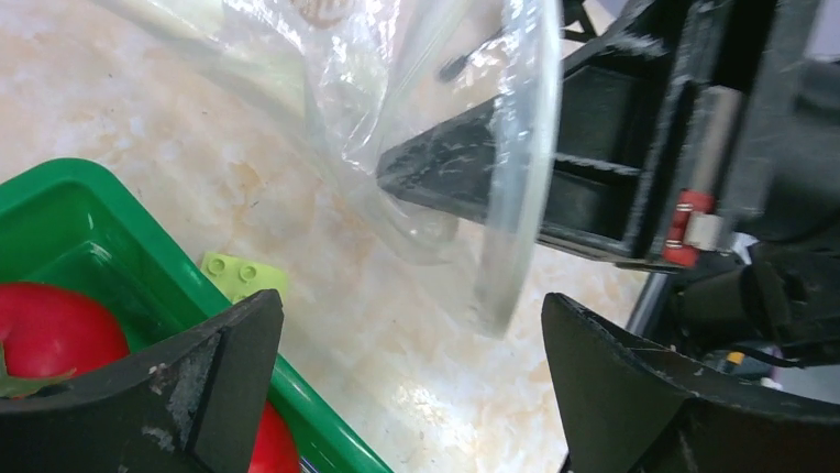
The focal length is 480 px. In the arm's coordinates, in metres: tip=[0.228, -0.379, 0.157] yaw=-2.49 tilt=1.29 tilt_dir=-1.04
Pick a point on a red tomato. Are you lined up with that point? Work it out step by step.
Red tomato: at (55, 329)
Going straight down, the gripper lands at: (312, 367)
Gap right in the image ≈ -0.109 m
Gap up in the image ≈ -0.003 m
Image right, in the arm's axes = (cos(yaw), sin(yaw)) = (cos(-2.49), sin(-2.49)) = (-0.795, -0.606)
Image up, in the arm's axes = (-sin(yaw), cos(yaw)) = (0.606, -0.795)
Move = gap right × image right + gap up × image up = -0.109 × (-0.795, -0.606) + (-0.003) × (0.606, -0.795) = (0.085, 0.068) m
New position = tip + move = (0.228, -0.379) + (0.085, 0.068) = (0.313, -0.311) m
Distance to move = √(0.085² + 0.068²) = 0.109 m
Lined up (within 0.02 m)? 0.109 ≥ 0.02, so no
